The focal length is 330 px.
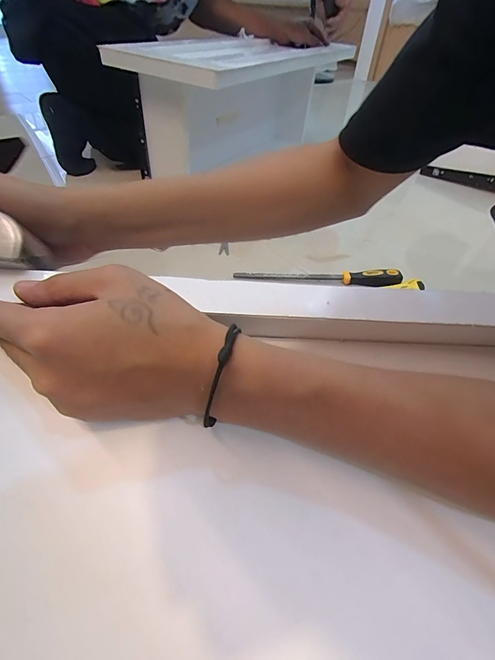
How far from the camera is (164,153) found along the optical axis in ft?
2.573

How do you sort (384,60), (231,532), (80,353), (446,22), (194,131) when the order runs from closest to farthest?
(80,353), (231,532), (446,22), (194,131), (384,60)

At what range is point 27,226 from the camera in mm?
211

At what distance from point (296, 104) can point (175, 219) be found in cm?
103.8

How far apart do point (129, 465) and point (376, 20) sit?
2.780 m

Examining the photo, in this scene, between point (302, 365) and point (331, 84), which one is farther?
point (331, 84)

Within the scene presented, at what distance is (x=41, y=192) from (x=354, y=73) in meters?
2.664

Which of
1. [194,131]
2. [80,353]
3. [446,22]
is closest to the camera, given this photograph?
[80,353]

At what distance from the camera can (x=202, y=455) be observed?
185mm

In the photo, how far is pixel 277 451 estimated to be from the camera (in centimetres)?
18.7

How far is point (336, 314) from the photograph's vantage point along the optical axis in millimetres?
194

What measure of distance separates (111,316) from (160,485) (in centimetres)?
9.6

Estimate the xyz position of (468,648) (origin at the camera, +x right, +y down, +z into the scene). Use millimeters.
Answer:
(106, 153, 158)

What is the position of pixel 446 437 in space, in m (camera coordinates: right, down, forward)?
(0.089, 0.048, 0.146)

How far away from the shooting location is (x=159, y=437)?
0.621ft

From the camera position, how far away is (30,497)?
0.174 meters

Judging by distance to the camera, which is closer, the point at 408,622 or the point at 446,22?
the point at 408,622

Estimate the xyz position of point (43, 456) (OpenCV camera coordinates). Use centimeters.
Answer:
(-11.3, 7.0, 18.1)

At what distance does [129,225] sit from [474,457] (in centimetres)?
25.7

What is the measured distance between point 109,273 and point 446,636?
24.4cm

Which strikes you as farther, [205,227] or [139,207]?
[205,227]

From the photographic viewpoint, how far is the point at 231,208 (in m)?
0.273

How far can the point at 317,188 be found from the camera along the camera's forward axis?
0.952 ft
